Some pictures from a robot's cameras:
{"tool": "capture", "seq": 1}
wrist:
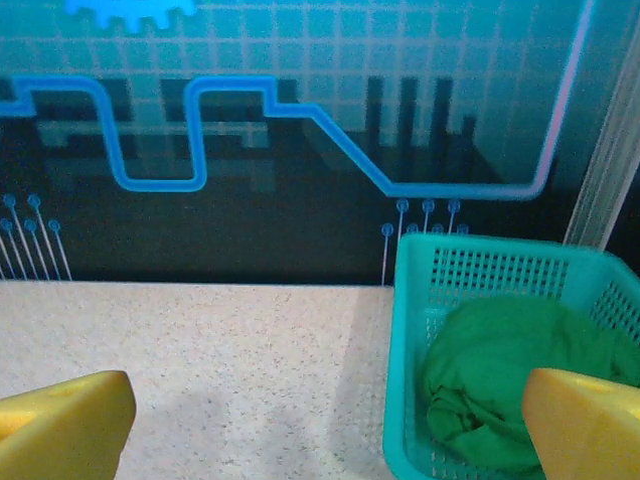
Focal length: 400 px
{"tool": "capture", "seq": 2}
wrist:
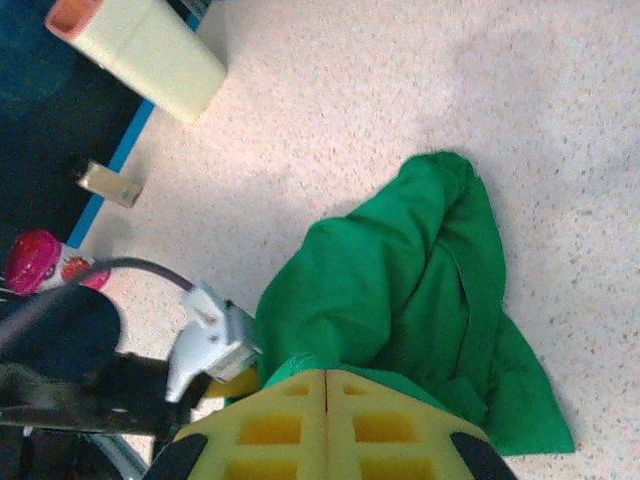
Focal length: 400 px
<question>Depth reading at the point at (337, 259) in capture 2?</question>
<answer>Around 35.8 cm</answer>
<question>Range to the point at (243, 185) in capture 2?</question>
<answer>Around 54.2 cm</answer>
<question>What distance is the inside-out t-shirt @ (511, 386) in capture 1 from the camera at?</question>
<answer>Around 32.3 cm</answer>
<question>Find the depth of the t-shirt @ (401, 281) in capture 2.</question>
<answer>Around 33.4 cm</answer>
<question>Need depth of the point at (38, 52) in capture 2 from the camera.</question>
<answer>Around 63.1 cm</answer>
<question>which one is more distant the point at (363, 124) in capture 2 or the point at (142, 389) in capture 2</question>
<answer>The point at (363, 124) in capture 2</answer>
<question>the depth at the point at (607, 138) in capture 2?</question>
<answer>Around 34.1 cm</answer>
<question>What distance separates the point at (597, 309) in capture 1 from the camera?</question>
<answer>Around 46.2 cm</answer>
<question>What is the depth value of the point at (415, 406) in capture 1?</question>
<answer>Around 39.7 cm</answer>
